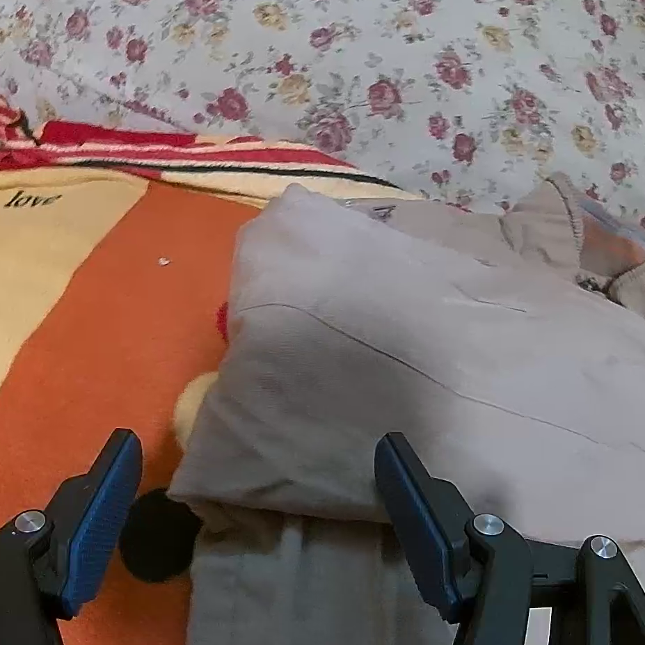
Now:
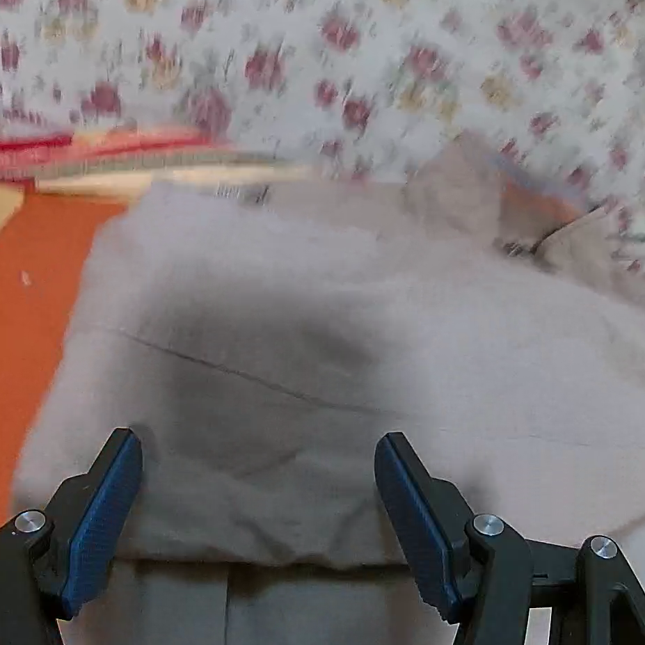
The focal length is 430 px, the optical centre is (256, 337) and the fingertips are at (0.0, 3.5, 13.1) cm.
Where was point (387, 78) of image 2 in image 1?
[492, 117]
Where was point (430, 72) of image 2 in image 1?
[529, 115]
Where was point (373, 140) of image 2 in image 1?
[477, 174]
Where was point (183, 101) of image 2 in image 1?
[308, 118]
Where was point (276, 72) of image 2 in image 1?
[396, 101]
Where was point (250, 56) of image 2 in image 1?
[373, 83]
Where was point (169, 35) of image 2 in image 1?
[298, 53]
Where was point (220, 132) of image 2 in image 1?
[340, 151]
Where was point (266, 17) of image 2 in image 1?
[388, 47]
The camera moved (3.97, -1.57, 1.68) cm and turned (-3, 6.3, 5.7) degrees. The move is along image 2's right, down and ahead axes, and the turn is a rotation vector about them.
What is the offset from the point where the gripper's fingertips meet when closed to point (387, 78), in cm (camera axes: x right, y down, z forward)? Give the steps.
In image 1: (492, 117)
Lens distortion: too large to triangulate
Depth ~ 24.1 cm
Right of the camera ~ 8.8 cm
Down from the camera ~ -17.4 cm
Offset = (right, down, depth) - fingertips = (8.8, -17.4, 24.1) - (0.0, 3.5, 13.1) = (8.8, -20.9, 11.0) cm
Between the fingers? no
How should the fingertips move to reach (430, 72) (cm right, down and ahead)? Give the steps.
In image 1: (529, 115)
Lens distortion: too large to triangulate
Depth ~ 23.7 cm
Right of the camera ~ 11.9 cm
Down from the camera ~ -18.2 cm
Offset = (right, down, depth) - fingertips = (11.9, -18.2, 23.7) - (0.0, 3.5, 13.1) = (11.9, -21.7, 10.6) cm
Between the fingers? no
